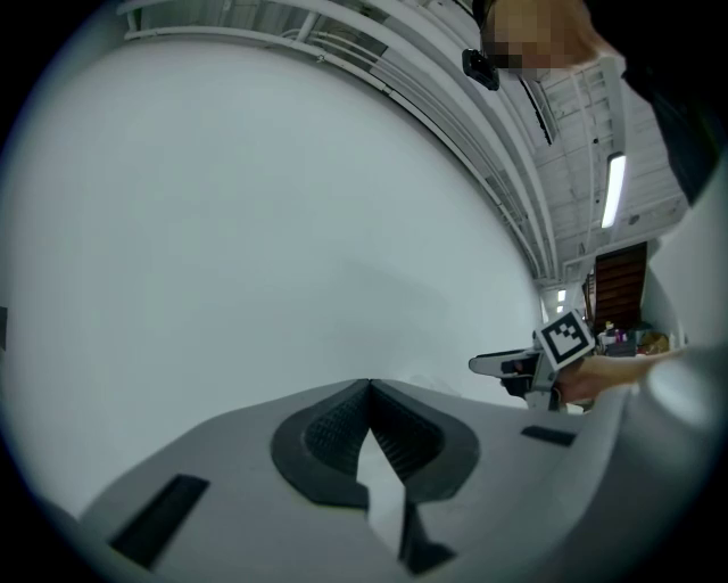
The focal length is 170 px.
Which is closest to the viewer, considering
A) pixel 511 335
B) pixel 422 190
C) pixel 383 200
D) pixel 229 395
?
pixel 229 395

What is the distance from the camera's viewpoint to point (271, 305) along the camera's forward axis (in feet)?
0.899

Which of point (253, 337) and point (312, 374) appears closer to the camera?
point (253, 337)

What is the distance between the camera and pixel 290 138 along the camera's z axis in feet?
1.203

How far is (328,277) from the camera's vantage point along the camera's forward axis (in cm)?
34.4

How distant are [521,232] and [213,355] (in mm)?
2633

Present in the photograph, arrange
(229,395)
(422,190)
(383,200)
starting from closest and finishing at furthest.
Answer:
(229,395)
(383,200)
(422,190)

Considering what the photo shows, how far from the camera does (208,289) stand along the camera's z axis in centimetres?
22.3

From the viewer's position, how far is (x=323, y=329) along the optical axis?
1.031ft

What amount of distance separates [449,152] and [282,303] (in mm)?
1636

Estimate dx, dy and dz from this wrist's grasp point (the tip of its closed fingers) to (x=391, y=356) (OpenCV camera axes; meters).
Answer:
(0.055, 0.102, 0.273)

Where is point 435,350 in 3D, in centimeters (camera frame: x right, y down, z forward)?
(20.7, 17.6, 47.2)

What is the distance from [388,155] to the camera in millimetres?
587

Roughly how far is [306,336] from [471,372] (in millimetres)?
635

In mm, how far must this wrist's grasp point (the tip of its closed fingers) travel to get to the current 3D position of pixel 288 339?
220

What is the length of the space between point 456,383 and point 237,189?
31.94 inches

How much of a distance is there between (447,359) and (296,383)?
0.453 m

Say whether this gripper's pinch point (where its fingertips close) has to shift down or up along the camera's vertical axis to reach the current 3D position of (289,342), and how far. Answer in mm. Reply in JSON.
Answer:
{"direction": "down", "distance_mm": 36}

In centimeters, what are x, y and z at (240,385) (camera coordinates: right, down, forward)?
(-19.7, 15.0, 21.7)

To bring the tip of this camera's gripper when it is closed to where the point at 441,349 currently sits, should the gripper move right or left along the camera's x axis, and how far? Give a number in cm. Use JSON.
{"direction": "right", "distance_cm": 23.0}

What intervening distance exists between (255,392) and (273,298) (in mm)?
160

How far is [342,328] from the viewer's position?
336mm

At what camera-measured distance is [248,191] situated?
0.940 feet

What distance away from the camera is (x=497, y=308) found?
34.51 inches

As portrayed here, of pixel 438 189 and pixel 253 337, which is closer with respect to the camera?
pixel 253 337

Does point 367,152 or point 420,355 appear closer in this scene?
point 420,355

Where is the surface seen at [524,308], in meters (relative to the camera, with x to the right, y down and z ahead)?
(1.715, 0.187, 1.447)
